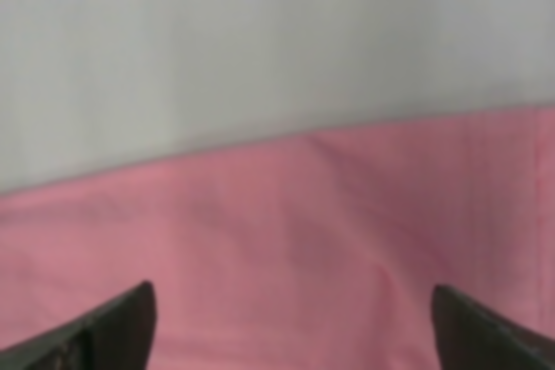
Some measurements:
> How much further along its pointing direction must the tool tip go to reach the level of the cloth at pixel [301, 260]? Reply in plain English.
Depth-wise, along the approach, the cloth at pixel [301, 260] lies in front of the fingers by 5 cm.
